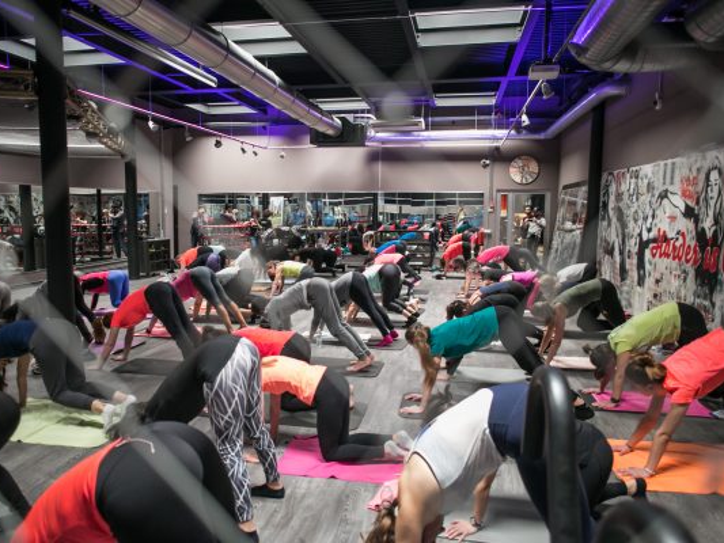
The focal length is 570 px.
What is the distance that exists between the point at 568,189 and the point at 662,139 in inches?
221

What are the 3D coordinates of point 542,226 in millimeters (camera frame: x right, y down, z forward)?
(4435, -1120, 14130)

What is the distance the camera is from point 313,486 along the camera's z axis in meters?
3.27

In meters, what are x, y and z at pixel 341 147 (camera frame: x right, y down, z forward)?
(-0.56, -3.35, 15.29)

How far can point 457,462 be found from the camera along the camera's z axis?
78.6 inches

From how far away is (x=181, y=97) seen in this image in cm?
1273

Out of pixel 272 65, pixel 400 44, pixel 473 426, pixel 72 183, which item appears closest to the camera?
pixel 473 426

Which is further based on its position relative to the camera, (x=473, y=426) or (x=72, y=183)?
(x=72, y=183)

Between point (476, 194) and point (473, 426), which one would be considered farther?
point (476, 194)

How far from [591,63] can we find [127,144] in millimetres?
8290

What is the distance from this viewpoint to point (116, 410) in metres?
3.55

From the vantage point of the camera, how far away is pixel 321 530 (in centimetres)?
284

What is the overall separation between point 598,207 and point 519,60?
116 inches

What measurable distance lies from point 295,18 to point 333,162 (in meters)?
9.18

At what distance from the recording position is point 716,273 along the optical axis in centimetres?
550

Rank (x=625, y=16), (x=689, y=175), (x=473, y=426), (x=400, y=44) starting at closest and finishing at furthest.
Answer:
(x=473, y=426), (x=625, y=16), (x=689, y=175), (x=400, y=44)

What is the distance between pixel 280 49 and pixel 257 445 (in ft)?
23.1

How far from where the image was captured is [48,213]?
510 cm

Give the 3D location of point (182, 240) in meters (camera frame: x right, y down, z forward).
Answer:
(-4.99, -0.85, 15.63)

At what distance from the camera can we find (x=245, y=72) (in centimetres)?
686

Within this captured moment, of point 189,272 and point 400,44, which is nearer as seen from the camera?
point 189,272

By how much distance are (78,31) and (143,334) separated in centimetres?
405

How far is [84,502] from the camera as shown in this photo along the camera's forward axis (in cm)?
158
